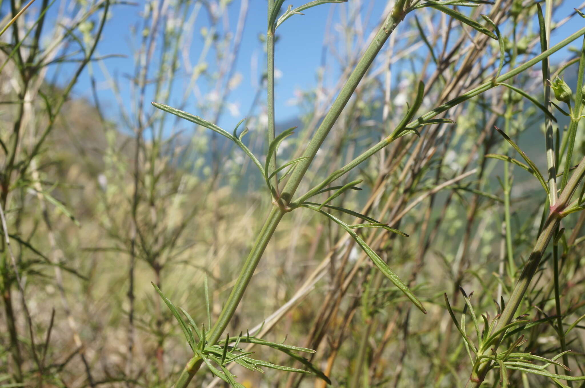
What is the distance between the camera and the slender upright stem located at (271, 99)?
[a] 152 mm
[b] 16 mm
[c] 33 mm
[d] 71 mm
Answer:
a
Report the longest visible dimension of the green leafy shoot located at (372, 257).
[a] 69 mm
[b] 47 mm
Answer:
b
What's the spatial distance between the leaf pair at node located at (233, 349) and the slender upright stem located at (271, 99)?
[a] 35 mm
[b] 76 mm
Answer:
b
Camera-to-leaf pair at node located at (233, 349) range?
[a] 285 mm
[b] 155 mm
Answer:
b
